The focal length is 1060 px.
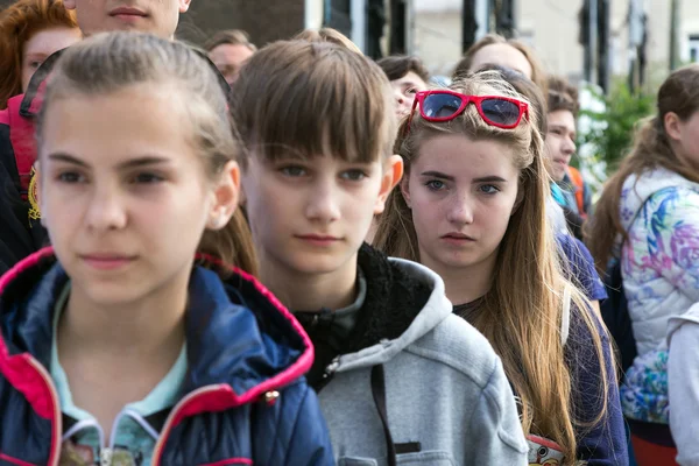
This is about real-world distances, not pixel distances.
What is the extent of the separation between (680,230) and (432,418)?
2.54 meters

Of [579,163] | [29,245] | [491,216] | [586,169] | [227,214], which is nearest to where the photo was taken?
[227,214]

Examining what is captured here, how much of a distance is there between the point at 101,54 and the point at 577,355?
1.75 meters

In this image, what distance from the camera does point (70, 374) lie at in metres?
1.96

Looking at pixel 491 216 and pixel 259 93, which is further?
pixel 491 216

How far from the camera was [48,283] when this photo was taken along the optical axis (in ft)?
6.72

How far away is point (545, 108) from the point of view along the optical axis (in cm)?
428

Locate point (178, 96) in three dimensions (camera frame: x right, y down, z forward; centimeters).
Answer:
(-31, -25, 193)

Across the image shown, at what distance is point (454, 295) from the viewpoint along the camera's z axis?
313 cm

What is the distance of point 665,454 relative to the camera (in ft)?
14.2

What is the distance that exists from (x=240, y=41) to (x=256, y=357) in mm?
3864

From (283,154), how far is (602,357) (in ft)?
4.49

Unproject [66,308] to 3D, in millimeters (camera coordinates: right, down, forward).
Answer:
(-544, 145, 2045)

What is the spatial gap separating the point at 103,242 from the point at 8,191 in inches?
32.6

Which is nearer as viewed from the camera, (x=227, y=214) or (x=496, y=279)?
(x=227, y=214)

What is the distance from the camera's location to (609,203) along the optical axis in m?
4.86

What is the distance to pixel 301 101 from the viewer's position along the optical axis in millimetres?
2178

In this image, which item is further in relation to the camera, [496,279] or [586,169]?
[586,169]

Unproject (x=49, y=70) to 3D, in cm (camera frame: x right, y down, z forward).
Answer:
(-70, -38, 247)

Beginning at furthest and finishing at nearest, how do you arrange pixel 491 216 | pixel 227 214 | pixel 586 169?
pixel 586 169
pixel 491 216
pixel 227 214

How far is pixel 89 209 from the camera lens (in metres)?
1.83

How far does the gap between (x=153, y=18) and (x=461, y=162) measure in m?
0.97

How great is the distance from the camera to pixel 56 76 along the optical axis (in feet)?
6.40
